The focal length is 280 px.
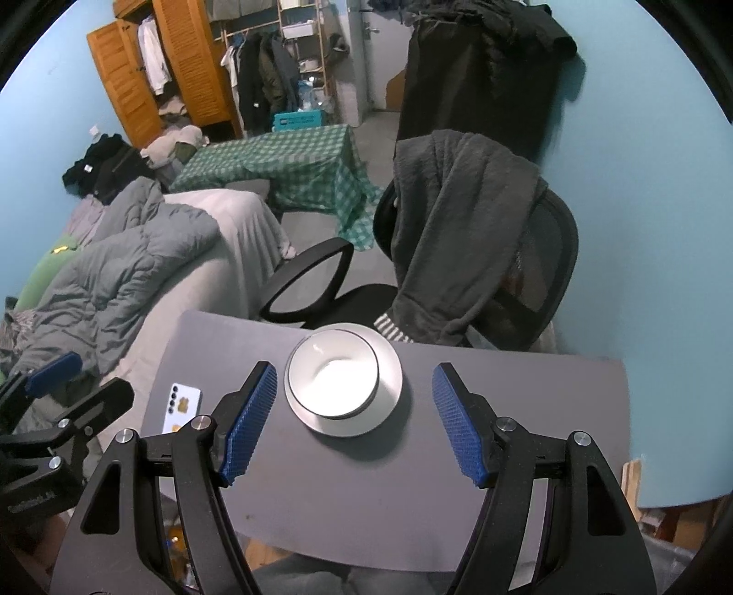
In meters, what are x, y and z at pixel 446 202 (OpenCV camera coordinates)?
(0.156, -0.164, 0.454)

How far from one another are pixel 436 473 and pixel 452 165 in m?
0.472

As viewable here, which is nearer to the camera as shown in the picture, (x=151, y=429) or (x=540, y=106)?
(x=151, y=429)

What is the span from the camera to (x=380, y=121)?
2086mm

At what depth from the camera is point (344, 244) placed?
636mm

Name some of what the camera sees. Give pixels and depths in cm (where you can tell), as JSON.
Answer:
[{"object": "blue wall", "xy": [664, 321]}, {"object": "plate", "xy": [390, 389], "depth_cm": 34.8}, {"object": "phone", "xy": [182, 408], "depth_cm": 38.6}]

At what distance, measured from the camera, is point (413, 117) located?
0.764 m

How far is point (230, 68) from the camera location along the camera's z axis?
127.3 cm

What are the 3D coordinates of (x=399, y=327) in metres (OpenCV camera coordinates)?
(0.100, 0.069, 0.650)

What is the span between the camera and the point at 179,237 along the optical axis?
0.774 metres

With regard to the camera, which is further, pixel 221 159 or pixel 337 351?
pixel 221 159

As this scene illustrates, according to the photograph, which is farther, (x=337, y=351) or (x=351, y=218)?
(x=351, y=218)

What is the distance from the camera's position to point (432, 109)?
70.6 centimetres

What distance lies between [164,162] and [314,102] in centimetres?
102.9

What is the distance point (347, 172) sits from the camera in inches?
51.03

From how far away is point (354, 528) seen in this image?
29.2 centimetres

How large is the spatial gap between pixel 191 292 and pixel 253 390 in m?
0.880

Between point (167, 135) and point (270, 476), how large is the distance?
209.6 cm
